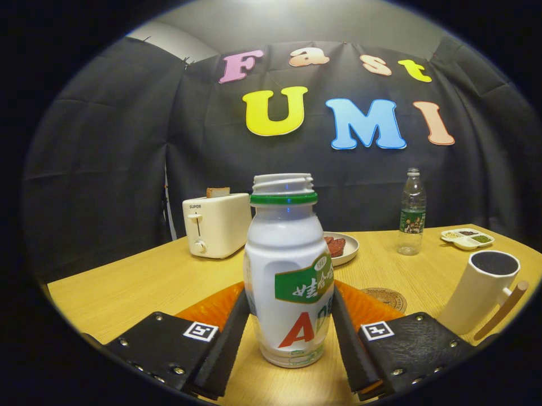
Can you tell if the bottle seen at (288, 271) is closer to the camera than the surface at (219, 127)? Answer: yes
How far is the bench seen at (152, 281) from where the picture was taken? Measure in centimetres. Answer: approximately 26.1 cm
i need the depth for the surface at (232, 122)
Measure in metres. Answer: approximately 0.791 m
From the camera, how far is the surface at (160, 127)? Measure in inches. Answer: approximately 28.9 in
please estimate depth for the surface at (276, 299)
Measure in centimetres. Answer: approximately 8.9 cm
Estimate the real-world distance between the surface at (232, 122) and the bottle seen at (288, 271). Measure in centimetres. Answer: approximately 87.3 cm
